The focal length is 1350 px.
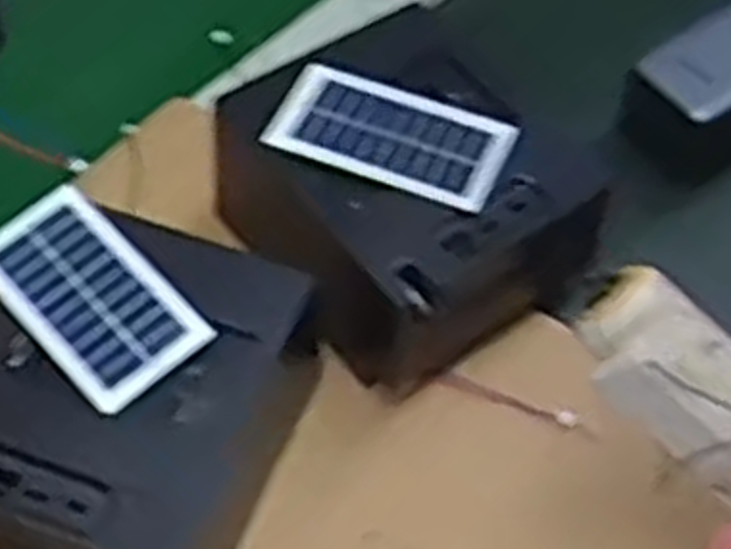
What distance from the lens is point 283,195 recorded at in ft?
1.876

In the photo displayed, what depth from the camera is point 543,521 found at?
1.814 ft

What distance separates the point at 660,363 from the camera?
0.473m

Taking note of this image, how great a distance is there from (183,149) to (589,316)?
266mm

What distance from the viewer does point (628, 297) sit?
0.485m

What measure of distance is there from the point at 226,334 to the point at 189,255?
1.59 inches

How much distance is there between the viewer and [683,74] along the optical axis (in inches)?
24.82

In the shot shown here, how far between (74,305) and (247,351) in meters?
0.073

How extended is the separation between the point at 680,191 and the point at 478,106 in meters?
0.112

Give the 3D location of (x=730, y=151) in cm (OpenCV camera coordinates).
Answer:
(16.8, -5.7, 62.7)

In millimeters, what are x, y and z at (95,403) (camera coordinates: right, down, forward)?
(-102, 49, 508)

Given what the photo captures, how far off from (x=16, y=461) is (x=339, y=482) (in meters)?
0.137

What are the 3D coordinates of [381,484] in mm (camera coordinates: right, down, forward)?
(7, 87, 561)

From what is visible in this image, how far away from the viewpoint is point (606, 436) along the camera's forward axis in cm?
56.1

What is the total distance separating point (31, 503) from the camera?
1.602ft

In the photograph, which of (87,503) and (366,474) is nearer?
(87,503)

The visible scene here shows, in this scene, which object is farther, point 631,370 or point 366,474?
point 366,474

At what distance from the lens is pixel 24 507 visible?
0.487 meters

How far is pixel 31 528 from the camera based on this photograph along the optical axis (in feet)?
1.595

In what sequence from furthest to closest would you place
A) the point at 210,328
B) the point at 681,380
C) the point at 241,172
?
the point at 241,172 > the point at 210,328 > the point at 681,380

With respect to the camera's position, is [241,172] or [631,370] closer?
[631,370]

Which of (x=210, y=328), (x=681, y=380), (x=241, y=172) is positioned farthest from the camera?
(x=241, y=172)

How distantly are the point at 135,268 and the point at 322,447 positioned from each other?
0.110m
